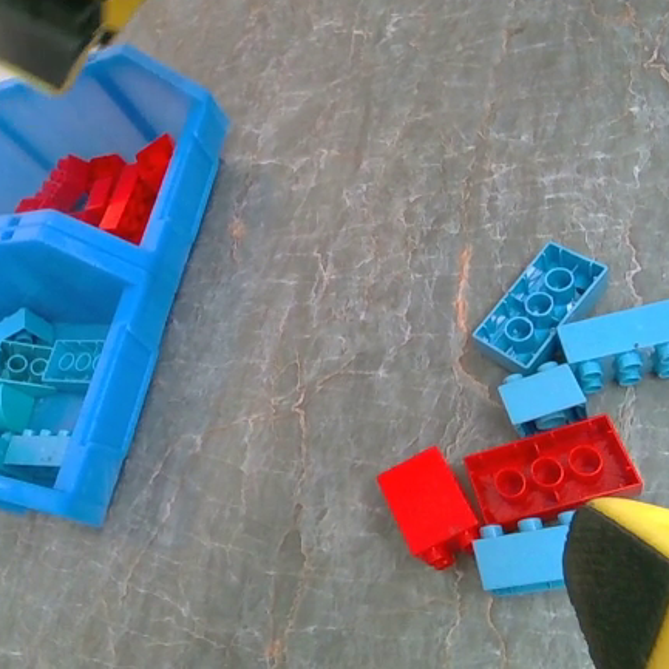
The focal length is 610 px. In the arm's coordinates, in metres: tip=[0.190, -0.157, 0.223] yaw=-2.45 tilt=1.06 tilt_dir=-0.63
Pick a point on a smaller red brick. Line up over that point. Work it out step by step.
Smaller red brick: pixel (428, 504)
Where the gripper would land: (491, 621)
Gap right in the picture ≈ -0.013 m
Gap up in the picture ≈ 0.043 m
Picture right, in the arm's axes = (cos(yaw), sin(yaw)) = (cos(-2.45), sin(-2.45)) = (-0.770, -0.638)
Picture up, in the arm's axes = (-sin(yaw), cos(yaw)) = (0.638, -0.770)
Move = gap right × picture right + gap up × picture up = -0.013 × (-0.770, -0.638) + 0.043 × (0.638, -0.770) = (0.037, -0.025) m
New position = tip + move = (0.190, -0.157) + (0.037, -0.025) = (0.227, -0.182) m
Length of the move = √(0.037² + (-0.025)²) = 0.045 m
Lined up to begin with (within 0.02 m)? 0.045 ≥ 0.02, so no
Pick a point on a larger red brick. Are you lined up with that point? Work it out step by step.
Larger red brick: pixel (552, 468)
Where the gripper would land: (491, 621)
Gap right in the picture ≈ 0.040 m
Gap up in the picture ≈ 0.056 m
Picture right, in the arm's axes = (cos(yaw), sin(yaw)) = (cos(-2.45), sin(-2.45)) = (-0.770, -0.638)
Picture up, in the arm's axes = (-sin(yaw), cos(yaw)) = (0.638, -0.770)
Move = gap right × picture right + gap up × picture up = 0.040 × (-0.770, -0.638) + 0.056 × (0.638, -0.770) = (0.005, -0.069) m
New position = tip + move = (0.190, -0.157) + (0.005, -0.069) = (0.195, -0.226) m
Length of the move = √(0.005² + (-0.069)²) = 0.069 m
Lined up (within 0.02 m)? 0.069 ≥ 0.02, so no
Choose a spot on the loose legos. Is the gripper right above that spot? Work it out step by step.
Loose legos: pixel (539, 396)
Where the gripper would land: (491, 621)
Gap right in the picture ≈ 0.042 m
Gap up in the picture ≈ 0.083 m
Picture right, in the arm's axes = (cos(yaw), sin(yaw)) = (cos(-2.45), sin(-2.45)) = (-0.770, -0.638)
Picture up, in the arm's axes = (-sin(yaw), cos(yaw)) = (0.638, -0.770)
Move = gap right × picture right + gap up × picture up = 0.042 × (-0.770, -0.638) + 0.083 × (0.638, -0.770) = (0.021, -0.091) m
New position = tip + move = (0.190, -0.157) + (0.021, -0.091) = (0.211, -0.248) m
Length of the move = √(0.021² + (-0.091)²) = 0.093 m
Lined up (within 0.02 m)? 0.093 ≥ 0.02, so no
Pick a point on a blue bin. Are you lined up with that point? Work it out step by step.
Blue bin: pixel (152, 342)
Where the gripper would land: (491, 621)
Gap right in the picture ≈ -0.174 m
Gap up in the picture ≈ 0.163 m
Picture right, in the arm's axes = (cos(yaw), sin(yaw)) = (cos(-2.45), sin(-2.45)) = (-0.770, -0.638)
Picture up, in the arm's axes = (-sin(yaw), cos(yaw)) = (0.638, -0.770)
Move = gap right × picture right + gap up × picture up = -0.174 × (-0.770, -0.638) + 0.163 × (0.638, -0.770) = (0.238, -0.014) m
New position = tip + move = (0.190, -0.157) + (0.238, -0.014) = (0.428, -0.171) m
Length of the move = √(0.238² + (-0.014)²) = 0.238 m
Lined up (within 0.02 m)? 0.238 ≥ 0.02, so no
